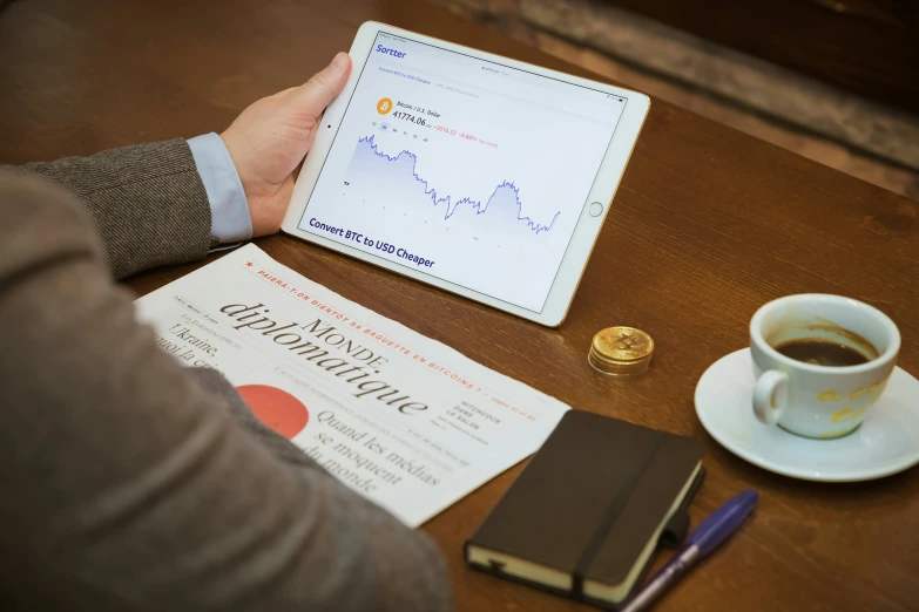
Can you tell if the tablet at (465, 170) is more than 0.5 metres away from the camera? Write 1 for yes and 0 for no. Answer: 1
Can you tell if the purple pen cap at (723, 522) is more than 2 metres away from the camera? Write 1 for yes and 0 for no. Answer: 0
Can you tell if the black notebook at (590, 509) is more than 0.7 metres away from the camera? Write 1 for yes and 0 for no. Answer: 1
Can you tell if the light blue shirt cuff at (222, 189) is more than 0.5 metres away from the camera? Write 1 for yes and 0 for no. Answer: 1
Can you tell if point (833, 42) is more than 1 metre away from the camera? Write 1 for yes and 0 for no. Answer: 1
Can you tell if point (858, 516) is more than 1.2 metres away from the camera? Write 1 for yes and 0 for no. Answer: 0
